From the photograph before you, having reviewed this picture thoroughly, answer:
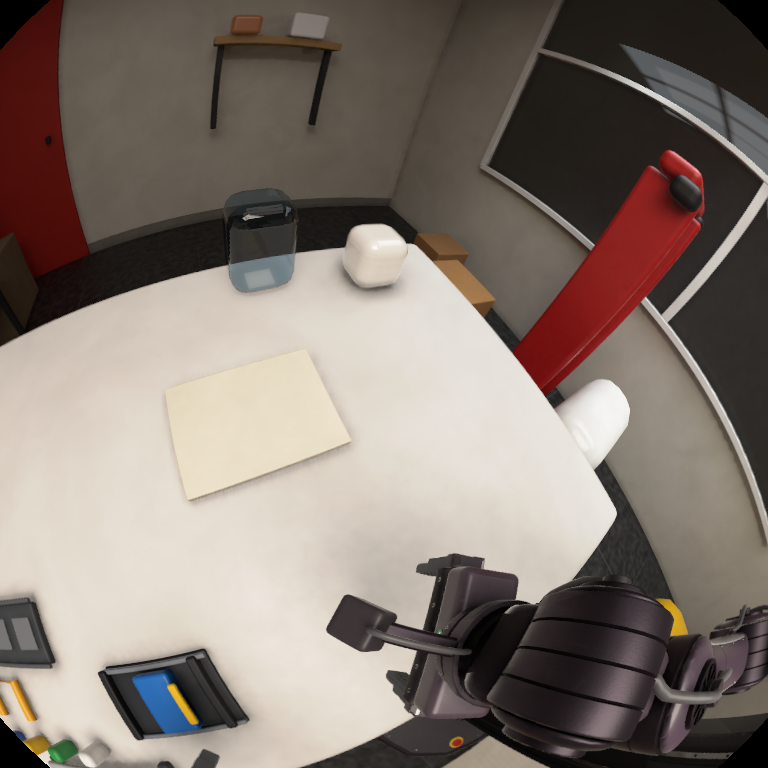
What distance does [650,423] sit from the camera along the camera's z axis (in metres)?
1.282

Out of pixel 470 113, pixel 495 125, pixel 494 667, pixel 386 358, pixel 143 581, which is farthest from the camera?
pixel 470 113

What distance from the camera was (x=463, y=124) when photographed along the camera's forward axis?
1.669 meters

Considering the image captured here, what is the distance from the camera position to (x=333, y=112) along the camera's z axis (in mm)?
1677

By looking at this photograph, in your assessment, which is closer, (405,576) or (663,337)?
(405,576)

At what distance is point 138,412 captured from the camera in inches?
15.09

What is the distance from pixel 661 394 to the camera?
1.194m

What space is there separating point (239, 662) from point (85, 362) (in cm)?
57.2

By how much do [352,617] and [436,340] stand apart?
579 millimetres

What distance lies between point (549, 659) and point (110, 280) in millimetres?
2424

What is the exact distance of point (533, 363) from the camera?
1.115 meters

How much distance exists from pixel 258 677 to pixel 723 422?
77.26 inches

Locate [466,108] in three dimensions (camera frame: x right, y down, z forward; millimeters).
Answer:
(615, -2054, 1574)

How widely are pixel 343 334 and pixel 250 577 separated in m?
0.447

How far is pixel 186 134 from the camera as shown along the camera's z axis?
127.9cm

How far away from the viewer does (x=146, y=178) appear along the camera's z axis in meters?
1.355

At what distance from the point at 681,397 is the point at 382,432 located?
1.697 m

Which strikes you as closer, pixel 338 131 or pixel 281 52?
pixel 281 52

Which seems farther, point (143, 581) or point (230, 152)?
point (230, 152)

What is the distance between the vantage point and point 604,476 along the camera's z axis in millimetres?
1525

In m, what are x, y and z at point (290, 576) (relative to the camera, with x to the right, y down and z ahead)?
(-0.121, 0.249, 0.331)

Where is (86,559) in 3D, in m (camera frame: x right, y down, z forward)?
(-0.423, 0.250, 0.234)

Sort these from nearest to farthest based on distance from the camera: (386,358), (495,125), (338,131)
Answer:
(386,358) < (495,125) < (338,131)
